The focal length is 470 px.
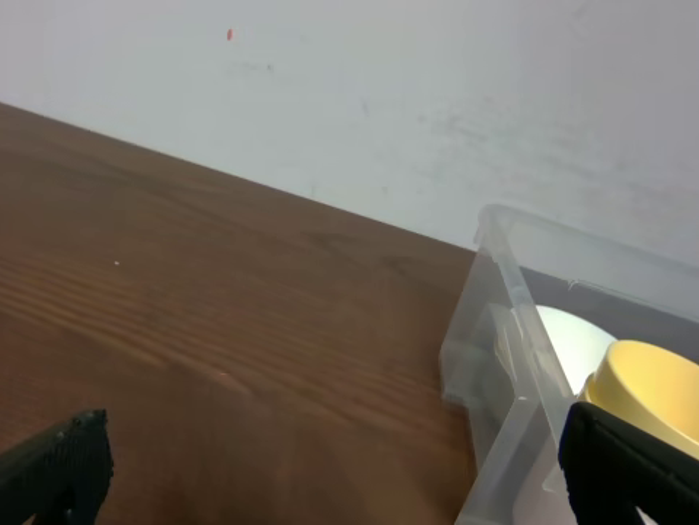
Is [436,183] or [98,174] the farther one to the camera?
[436,183]

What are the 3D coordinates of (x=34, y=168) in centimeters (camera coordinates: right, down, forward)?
(-33.7, -10.0, 48.5)

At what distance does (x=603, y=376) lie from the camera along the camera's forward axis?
8.94 inches

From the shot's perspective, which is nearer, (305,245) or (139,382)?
(139,382)

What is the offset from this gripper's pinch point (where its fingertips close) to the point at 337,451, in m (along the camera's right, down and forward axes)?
(-0.002, 0.088, 0.209)

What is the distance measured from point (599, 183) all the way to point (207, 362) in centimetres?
48.8

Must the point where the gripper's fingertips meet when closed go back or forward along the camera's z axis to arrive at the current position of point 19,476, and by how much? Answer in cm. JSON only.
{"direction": "back", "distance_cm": 3.1}

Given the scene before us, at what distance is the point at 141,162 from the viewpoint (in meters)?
0.571

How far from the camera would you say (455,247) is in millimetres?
632

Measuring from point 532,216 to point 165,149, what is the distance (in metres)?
0.462

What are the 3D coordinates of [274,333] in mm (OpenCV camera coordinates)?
(-61, 57, 382)

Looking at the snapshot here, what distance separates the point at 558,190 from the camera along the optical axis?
1.896ft

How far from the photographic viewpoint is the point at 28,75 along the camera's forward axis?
0.577 meters

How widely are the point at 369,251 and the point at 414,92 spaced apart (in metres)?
0.187

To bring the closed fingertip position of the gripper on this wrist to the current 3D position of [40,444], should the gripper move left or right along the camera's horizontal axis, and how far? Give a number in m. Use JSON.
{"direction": "left", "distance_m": 0.043}

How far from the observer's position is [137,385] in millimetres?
298

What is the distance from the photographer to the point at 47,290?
34.3 centimetres

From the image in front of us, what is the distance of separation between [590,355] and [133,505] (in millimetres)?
333

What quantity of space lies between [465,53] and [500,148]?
0.376 feet

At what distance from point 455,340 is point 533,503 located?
17.4cm

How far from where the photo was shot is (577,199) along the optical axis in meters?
0.580

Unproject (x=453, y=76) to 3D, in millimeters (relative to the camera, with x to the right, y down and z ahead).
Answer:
(115, -205, 528)

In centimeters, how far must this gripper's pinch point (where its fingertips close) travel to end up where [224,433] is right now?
21.8

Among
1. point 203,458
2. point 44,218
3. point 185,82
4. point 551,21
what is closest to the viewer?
point 203,458

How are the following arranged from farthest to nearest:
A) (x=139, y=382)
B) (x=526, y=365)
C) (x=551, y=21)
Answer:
(x=551, y=21) → (x=139, y=382) → (x=526, y=365)

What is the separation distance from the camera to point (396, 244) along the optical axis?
0.593 m
